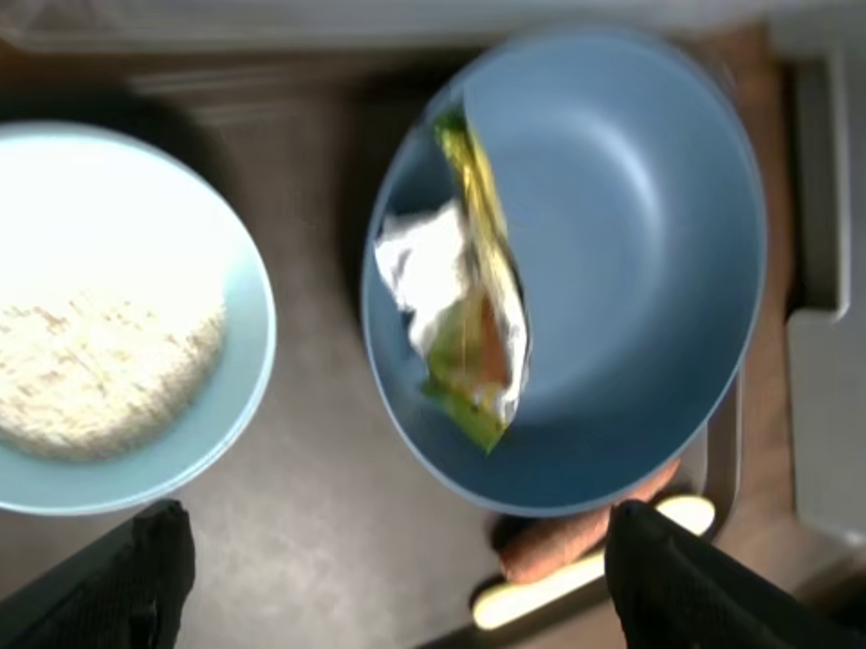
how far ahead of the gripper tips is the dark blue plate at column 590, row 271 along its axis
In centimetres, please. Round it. 21
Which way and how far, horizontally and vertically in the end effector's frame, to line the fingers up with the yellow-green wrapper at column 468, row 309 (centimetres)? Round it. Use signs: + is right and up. (+3, -3)
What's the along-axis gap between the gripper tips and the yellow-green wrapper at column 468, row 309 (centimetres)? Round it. 15
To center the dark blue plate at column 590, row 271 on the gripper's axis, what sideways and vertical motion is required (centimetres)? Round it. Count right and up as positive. (+10, -3)
